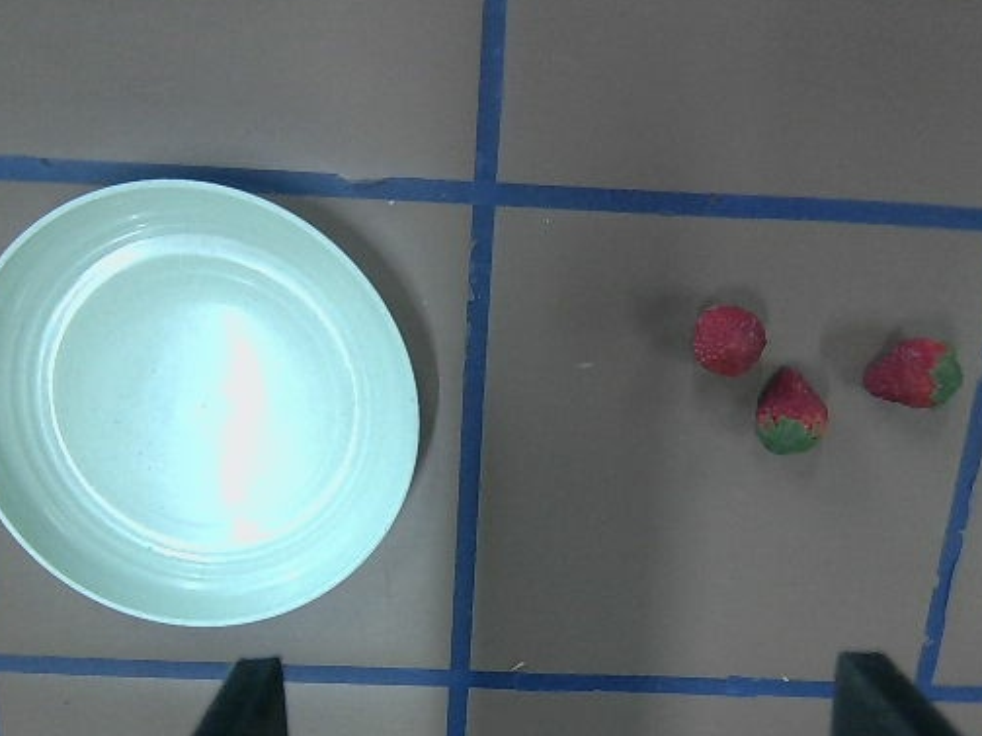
the plate physical width - 19.5 centimetres
